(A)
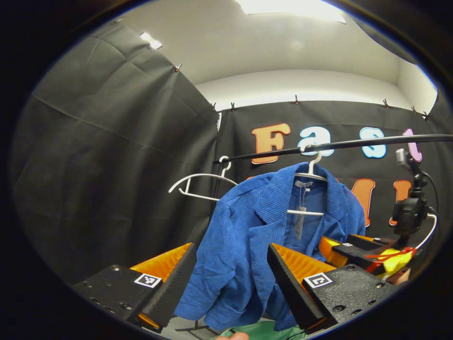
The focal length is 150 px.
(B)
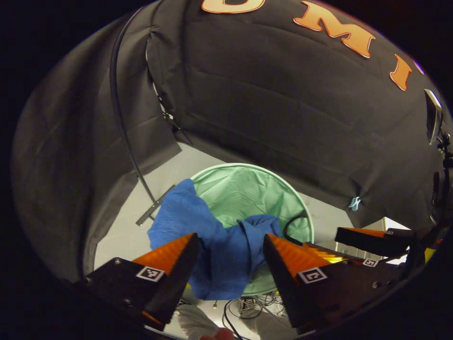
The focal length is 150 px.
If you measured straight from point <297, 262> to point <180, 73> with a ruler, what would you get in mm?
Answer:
About 873 mm
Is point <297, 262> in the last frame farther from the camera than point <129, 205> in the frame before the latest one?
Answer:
No
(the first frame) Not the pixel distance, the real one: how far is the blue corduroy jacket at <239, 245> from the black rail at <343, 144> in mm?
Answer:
About 344 mm
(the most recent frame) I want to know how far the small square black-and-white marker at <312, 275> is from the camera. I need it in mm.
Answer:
About 60 mm
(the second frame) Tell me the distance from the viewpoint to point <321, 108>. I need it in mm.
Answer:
About 519 mm
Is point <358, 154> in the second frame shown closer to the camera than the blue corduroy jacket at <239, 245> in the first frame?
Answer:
No
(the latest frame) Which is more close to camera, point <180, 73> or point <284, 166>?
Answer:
Point <180, 73>
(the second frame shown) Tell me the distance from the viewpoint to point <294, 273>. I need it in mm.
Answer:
About 70 mm
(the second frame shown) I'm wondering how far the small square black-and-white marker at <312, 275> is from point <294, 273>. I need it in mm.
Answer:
About 13 mm
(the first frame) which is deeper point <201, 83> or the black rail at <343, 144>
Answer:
Point <201, 83>
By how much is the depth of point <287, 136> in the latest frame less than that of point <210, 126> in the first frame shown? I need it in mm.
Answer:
411 mm
